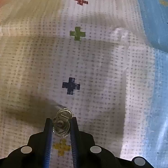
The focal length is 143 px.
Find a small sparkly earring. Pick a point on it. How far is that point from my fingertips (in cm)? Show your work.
Where the fingertips would meet: pixel (64, 128), depth ≈ 12.9 cm
Small sparkly earring: pixel (61, 124), depth ≈ 12.5 cm
Forward = object depth − fingertip depth = 12.5 − 12.9 = -0.4 cm
Right of the fingertips ≈ -0.3 cm
Down from the fingertips ≈ -0.5 cm
Distance = √(forward² + right² + down²) = √((-0.4)² + (-0.3)² + (-0.5)²) = 0.7 cm
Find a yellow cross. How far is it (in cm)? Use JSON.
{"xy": [62, 147], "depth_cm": 12.0}
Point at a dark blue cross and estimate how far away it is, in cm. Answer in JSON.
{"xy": [71, 86], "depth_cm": 13.2}
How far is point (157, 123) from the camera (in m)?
0.120
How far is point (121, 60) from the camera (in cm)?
13.4
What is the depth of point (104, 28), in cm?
14.1
